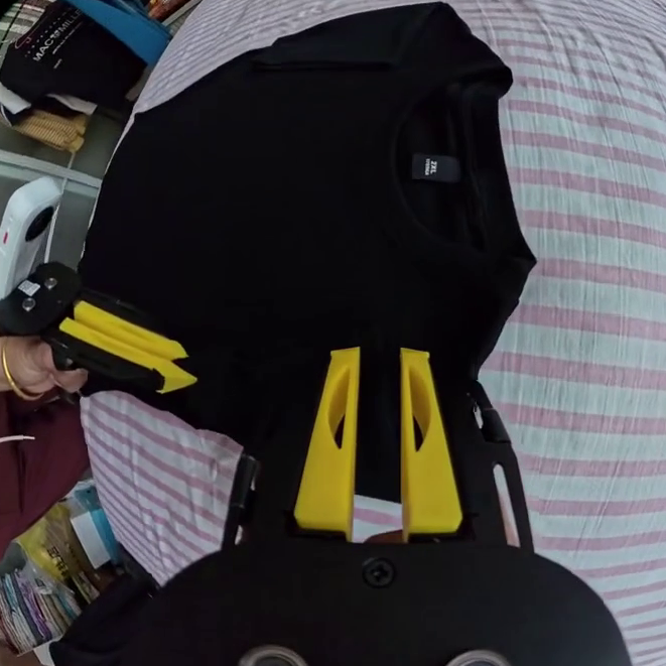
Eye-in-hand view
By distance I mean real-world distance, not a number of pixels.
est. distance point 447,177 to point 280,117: 9.3in
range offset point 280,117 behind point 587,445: 5.6in
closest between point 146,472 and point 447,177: point 447,177
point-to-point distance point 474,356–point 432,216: 5.1in
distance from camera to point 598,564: 5.5in
